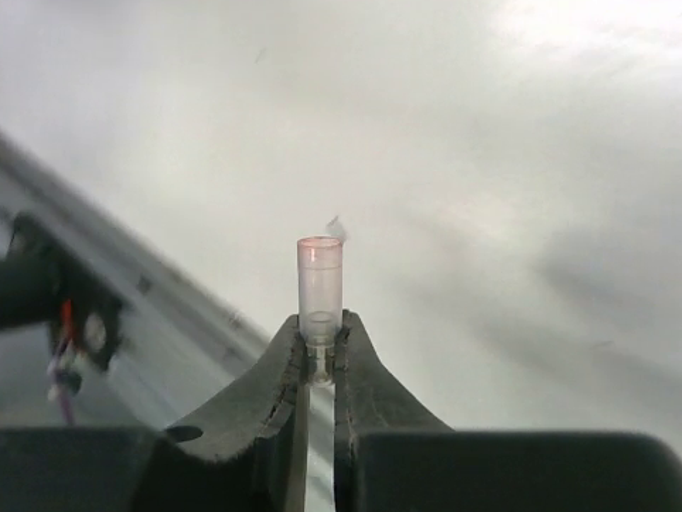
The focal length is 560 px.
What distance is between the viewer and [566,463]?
34 mm

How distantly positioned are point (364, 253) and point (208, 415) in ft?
0.50

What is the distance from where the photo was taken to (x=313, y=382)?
122mm

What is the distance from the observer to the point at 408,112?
8.03 inches

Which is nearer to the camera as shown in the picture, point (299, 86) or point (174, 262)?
point (299, 86)

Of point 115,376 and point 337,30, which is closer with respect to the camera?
point 337,30

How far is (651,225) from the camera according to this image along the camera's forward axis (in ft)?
0.50

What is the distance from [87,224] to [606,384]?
0.38m

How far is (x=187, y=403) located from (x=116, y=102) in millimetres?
199

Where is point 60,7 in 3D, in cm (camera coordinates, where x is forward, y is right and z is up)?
(40.4, -20.5, 18.1)

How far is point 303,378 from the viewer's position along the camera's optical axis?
105 mm

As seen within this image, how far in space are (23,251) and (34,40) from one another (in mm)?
174

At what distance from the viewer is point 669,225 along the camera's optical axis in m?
0.15

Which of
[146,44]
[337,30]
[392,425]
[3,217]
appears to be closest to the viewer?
[392,425]

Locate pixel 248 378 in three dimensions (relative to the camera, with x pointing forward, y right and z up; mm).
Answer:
(99, -16, -22)

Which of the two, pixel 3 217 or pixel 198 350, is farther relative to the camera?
pixel 3 217

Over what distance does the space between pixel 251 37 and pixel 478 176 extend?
137mm

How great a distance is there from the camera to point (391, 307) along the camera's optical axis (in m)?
0.22

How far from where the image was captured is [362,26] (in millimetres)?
213

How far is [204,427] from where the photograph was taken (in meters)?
0.08

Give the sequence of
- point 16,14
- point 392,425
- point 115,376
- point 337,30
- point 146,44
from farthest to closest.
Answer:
1. point 16,14
2. point 115,376
3. point 146,44
4. point 337,30
5. point 392,425

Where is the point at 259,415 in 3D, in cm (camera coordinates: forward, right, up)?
(8.3, -1.2, -2.4)

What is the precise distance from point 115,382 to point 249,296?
7.97 inches
